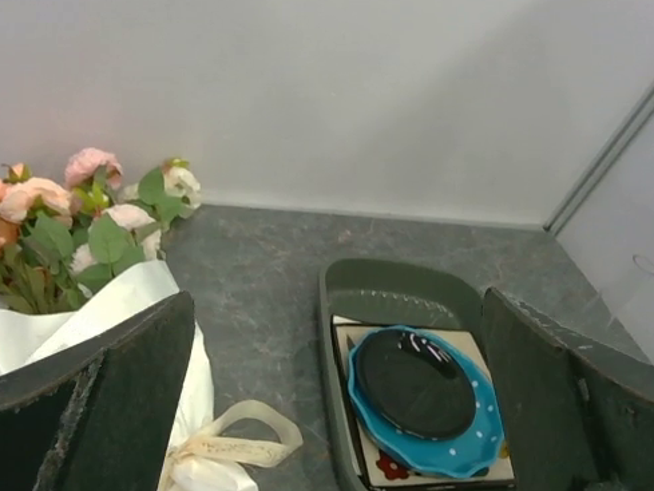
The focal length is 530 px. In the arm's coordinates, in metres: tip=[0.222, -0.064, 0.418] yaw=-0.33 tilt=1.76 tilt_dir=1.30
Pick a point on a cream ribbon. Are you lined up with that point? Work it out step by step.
Cream ribbon: pixel (265, 454)
Going straight down, the gripper lands: below the image
Error right in the image ≈ 0.047 m
Error up in the image ≈ 0.149 m
Image right, in the arm's axes = (cos(yaw), sin(yaw)) = (cos(-0.33), sin(-0.33)) = (0.946, -0.324)
Image up, in the arm's axes = (-sin(yaw), cos(yaw)) = (0.324, 0.946)
Move = error right · image right + error up · image up = 0.047 · (0.946, -0.324) + 0.149 · (0.324, 0.946) = (0.093, 0.126) m
New position = tip + move = (0.222, -0.064) + (0.093, 0.126) = (0.315, 0.062) m
Length of the move = √(0.093² + 0.126²) = 0.157 m
Lined up (within 0.02 m)? 0.157 ≥ 0.02, so no
